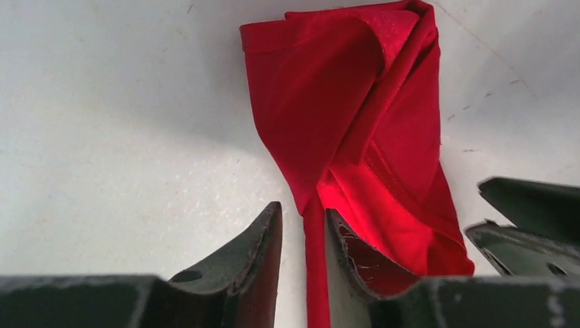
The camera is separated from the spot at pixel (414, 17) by 133 millimetres.
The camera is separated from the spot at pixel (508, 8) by 169 millimetres.
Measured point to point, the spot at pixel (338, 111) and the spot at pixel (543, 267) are 116 millimetres apart.
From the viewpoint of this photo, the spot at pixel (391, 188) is 181 millimetres away.
